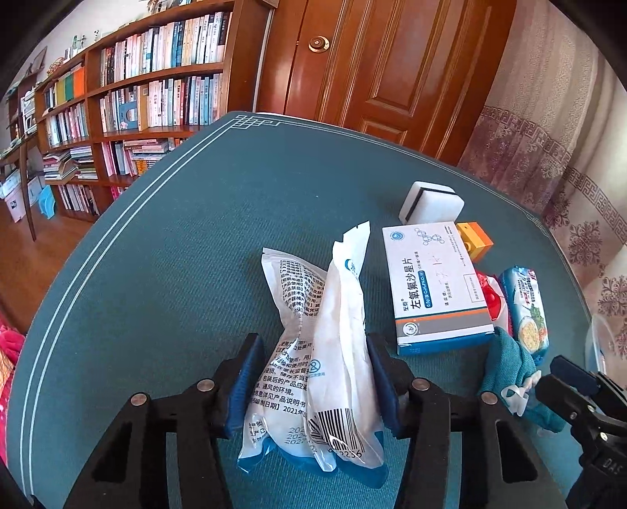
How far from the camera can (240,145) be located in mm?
279

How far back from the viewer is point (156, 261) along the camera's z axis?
150 mm

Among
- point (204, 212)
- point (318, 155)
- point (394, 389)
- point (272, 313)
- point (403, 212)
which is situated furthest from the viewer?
point (318, 155)

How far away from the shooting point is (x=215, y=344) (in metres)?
0.126

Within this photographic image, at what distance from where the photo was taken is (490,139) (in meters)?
0.501

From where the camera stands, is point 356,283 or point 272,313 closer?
point 356,283

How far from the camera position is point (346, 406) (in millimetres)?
81

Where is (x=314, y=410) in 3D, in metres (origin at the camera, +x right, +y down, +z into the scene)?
(0.000, 0.052, 0.082)

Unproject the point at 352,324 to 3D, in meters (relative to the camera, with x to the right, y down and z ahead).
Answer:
(0.016, 0.021, 0.103)

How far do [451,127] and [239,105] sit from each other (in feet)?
2.625

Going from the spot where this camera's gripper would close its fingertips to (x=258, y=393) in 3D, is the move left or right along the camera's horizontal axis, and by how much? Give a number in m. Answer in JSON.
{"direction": "left", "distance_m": 0.024}

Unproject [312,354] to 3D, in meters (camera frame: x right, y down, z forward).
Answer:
(-0.001, 0.032, 0.092)

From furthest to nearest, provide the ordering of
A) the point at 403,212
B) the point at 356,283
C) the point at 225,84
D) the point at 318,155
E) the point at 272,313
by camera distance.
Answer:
1. the point at 225,84
2. the point at 318,155
3. the point at 403,212
4. the point at 272,313
5. the point at 356,283

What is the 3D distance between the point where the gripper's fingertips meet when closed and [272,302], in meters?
0.038

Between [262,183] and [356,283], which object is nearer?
[356,283]

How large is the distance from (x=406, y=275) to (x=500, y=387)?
4.02 inches

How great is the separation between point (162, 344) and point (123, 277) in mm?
66

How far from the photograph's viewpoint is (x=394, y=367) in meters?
0.088

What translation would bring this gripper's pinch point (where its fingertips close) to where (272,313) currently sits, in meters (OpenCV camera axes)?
(-0.026, -0.011, 0.015)

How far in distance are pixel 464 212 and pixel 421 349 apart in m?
0.250

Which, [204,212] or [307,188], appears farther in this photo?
[307,188]

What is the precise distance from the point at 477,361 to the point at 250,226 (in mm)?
211

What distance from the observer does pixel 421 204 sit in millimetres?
196

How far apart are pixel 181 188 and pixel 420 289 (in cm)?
23.2

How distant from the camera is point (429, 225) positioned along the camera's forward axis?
0.177 m

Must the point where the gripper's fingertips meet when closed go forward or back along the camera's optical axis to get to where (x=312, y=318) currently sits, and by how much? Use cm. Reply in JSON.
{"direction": "back", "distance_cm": 1.9}

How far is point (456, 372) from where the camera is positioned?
0.459 ft
